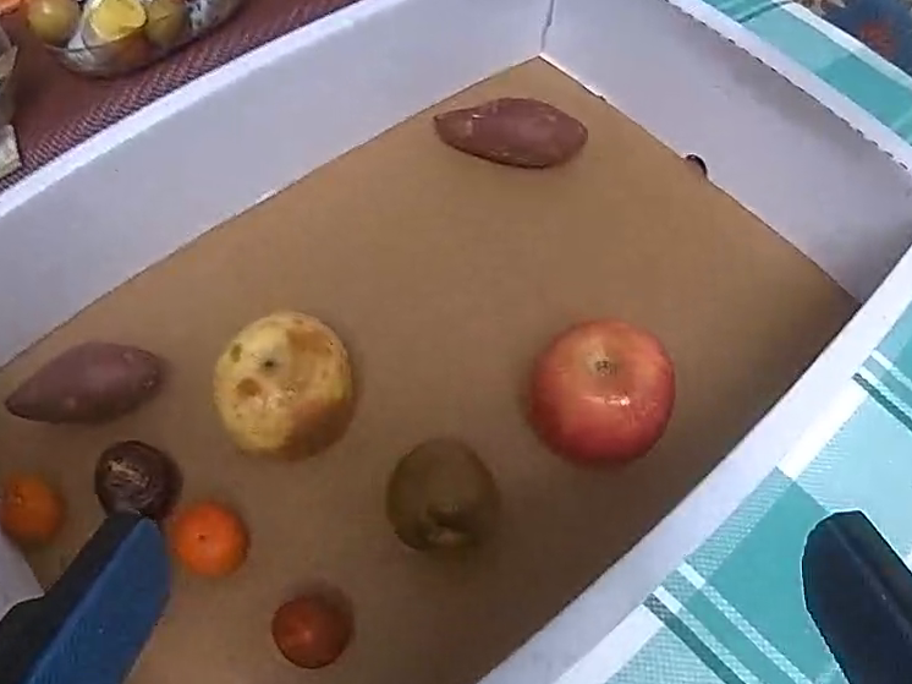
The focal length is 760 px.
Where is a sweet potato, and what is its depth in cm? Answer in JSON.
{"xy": [515, 130], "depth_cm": 43.5}
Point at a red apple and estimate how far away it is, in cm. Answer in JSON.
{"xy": [603, 378], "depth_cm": 31.8}
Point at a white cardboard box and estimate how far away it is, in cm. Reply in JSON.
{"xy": [670, 64], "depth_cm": 43.2}
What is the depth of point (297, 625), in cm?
28.1
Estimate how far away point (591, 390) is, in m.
0.317
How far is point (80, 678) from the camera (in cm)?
7.9
